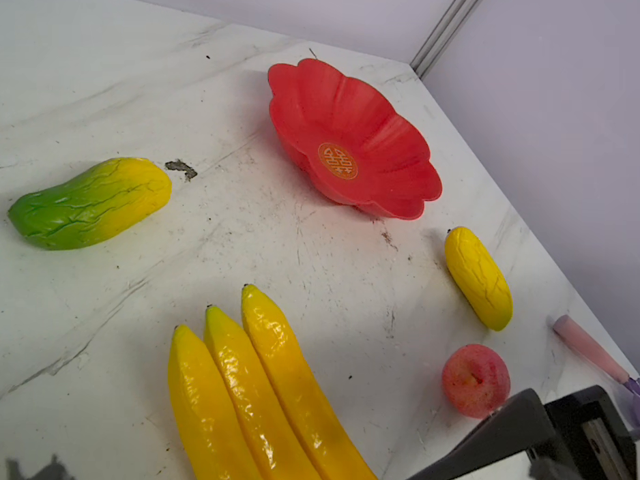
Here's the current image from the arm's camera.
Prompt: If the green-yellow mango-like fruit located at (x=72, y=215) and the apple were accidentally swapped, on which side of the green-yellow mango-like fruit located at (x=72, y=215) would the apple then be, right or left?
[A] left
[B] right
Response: A

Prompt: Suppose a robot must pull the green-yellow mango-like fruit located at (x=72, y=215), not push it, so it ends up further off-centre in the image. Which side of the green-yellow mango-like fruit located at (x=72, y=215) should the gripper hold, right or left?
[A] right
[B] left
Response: B

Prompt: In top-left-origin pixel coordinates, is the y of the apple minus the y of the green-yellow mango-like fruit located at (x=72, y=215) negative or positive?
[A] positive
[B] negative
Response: A

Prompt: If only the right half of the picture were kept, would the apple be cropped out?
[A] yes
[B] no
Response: B

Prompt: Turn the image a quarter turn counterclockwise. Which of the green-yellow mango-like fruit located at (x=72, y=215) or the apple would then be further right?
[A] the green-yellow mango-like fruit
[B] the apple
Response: B

